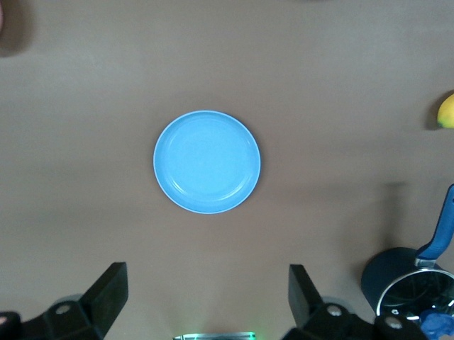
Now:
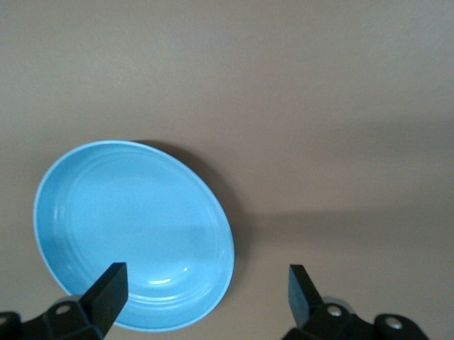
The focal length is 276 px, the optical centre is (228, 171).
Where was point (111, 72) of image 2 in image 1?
[202, 77]
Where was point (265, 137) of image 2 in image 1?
[274, 112]
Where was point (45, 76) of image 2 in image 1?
[165, 77]
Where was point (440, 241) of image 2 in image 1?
[347, 162]
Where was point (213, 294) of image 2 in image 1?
[244, 191]
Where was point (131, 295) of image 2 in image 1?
[197, 196]
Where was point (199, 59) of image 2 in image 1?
[246, 75]
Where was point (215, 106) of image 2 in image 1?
[252, 97]
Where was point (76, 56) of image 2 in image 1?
[184, 68]
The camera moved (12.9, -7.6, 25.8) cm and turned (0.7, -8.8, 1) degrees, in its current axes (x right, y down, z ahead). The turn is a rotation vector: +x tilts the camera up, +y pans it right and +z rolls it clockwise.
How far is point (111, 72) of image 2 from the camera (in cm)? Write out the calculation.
Match in image 1: (202, 77)
Lens distortion: small
With the camera's turn undone = (202, 77) rotated by (-0.7, 8.8, -1) degrees = (243, 81)
Shift in x = 243 − 111 = 132 px
Pixels from centre = 243 − 228 = 15 px
Depth = (focal length × move right − pixels from centre × move ahead) / shift = (276 × 12.9 − 15 × 25.8) / 132 = (3560.4 − 387) / 132 = 3173.4 / 132 = 24.0 cm
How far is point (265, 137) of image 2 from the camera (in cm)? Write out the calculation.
Match in image 1: (274, 112)
Lens distortion: small
With the camera's turn undone = (274, 112) rotated by (-0.7, 8.8, -1) degrees = (318, 112)
Shift in x = 318 − 265 = 53 px
Pixels from centre = 318 − 228 = 90 px
Depth = (focal length × move right − pixels from centre × move ahead) / shift = (276 × 12.9 − 90 × 25.8) / 53 = (3560.4 − 2322) / 53 = 1238.4 / 53 = 23.4 cm
